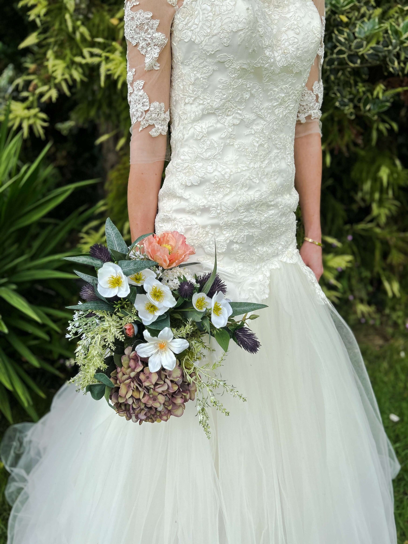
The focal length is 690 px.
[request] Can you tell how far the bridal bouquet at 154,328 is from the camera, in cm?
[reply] roughly 127.5cm
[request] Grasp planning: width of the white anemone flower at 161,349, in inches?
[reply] roughly 3.7in
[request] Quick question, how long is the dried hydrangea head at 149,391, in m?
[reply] roughly 0.155m
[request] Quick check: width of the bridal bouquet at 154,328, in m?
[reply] roughly 0.374m
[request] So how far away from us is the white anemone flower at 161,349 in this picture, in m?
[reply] roughly 1.284m
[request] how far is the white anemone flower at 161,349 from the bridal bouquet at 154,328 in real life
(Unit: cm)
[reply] roughly 4.4cm
